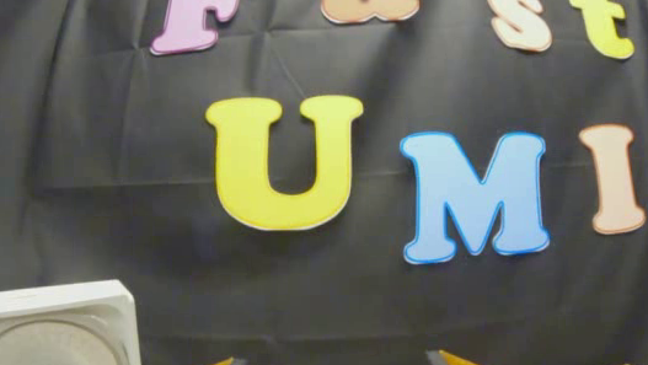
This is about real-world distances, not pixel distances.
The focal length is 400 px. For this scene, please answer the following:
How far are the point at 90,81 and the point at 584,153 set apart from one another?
52.90 inches

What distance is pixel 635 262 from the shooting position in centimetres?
81.2

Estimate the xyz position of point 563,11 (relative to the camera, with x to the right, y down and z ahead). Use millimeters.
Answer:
(696, -575, 890)

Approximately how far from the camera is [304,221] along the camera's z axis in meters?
0.872

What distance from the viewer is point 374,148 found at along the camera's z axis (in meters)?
0.892

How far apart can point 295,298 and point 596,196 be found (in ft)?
2.674

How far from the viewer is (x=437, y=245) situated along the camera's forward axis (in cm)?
86.0

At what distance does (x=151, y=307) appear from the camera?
0.851 m

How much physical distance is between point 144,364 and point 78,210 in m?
0.482

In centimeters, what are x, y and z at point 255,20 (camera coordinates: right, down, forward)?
(-18.3, -48.8, 94.8)

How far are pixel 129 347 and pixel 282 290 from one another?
1.526ft

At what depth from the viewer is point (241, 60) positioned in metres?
0.925

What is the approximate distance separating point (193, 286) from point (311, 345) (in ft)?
1.049

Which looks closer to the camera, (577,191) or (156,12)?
(577,191)

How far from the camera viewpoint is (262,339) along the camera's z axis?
851 millimetres

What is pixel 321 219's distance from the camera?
2.861 ft

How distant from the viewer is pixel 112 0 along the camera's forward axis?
96.2 centimetres

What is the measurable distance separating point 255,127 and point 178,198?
0.858ft

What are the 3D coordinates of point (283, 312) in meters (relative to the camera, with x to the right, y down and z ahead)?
(-0.095, 0.340, 0.855)

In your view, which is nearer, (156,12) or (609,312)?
(609,312)
